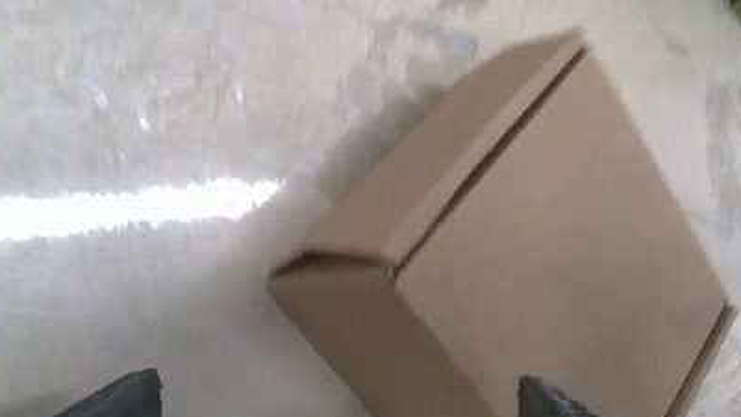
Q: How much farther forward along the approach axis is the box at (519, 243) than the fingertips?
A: 50 millimeters
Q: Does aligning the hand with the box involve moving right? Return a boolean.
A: True
